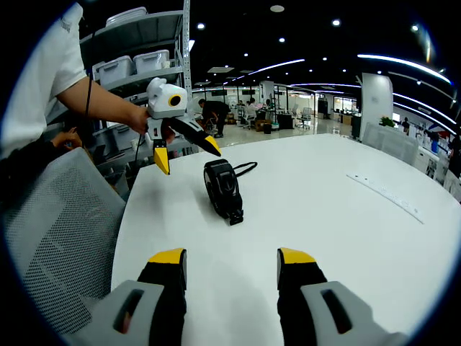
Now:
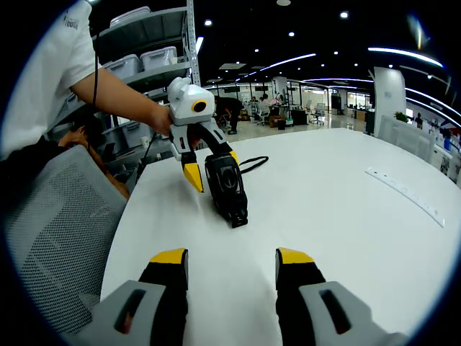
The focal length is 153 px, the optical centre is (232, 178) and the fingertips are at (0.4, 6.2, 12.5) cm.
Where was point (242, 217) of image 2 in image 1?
[239, 215]
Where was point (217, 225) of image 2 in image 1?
[216, 224]
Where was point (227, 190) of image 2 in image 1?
[226, 193]
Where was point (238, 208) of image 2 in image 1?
[235, 208]
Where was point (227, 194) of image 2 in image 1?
[225, 196]
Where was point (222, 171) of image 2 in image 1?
[222, 176]
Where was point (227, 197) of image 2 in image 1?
[225, 198]
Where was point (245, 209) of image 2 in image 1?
[240, 209]
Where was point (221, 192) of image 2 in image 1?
[220, 194]
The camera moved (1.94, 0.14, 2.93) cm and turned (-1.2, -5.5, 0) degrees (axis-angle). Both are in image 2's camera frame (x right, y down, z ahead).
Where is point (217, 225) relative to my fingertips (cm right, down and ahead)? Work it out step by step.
Match in image 1: (216, 224)
Lens distortion: small
With the camera's turn undone = (216, 224) rotated by (1.2, 5.5, 0) degrees = (231, 220)
Disparity in x = 231 - 217 = 14 px
Pixels from centre = 231 - 232 = -1 px
Depth = (focal length * move right - pixels from centre * move ahead) / disparity = (153 * 1.94 - (-1) * 2.93) / 14 = (296.82 - (-2.93)) / 14 = 299.75 / 14 = 21.4 cm
Right of the camera: about -2.2 cm
Down from the camera: about 6.8 cm
Offset = (right, down, depth) - fingertips = (-2.2, 6.8, 21.4) - (0.4, 6.2, 12.5) = (-2.6, 0.6, 8.9) cm
Between the fingers? no
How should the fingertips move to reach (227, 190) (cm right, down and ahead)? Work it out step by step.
Match in image 1: (226, 193)
Lens distortion: small
With the camera's turn undone = (226, 193) rotated by (1.2, 5.5, 0) degrees = (241, 190)
Disparity in x = 241 - 227 = 14 px
Pixels from centre = 241 - 232 = 9 px
Depth = (focal length * move right - pixels from centre * move ahead) / disparity = (153 * 1.94 - 9 * 2.93) / 14 = (296.82 - 26.37) / 14 = 270.45 / 14 = 19.3 cm
Right of the camera = (x - centre x) * depth / focal length = (227 - 232) * 19.3 / 153 = -0.6 cm
Down from the camera = (y - centre y) * depth / focal length = (190 - 178) * 19.3 / 153 = 1.5 cm
Offset = (right, down, depth) - fingertips = (-0.6, 1.5, 19.3) - (0.4, 6.2, 12.5) = (-1.0, -4.7, 6.8) cm
Between the fingers? no
